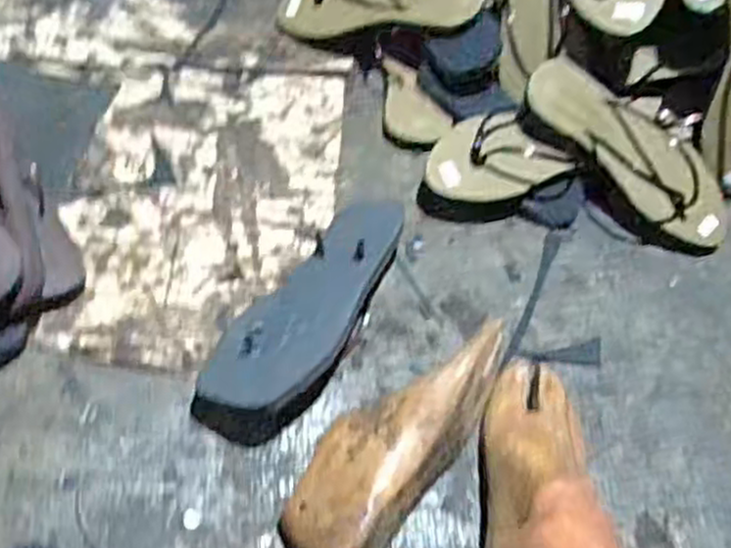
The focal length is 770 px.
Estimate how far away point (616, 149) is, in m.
0.756
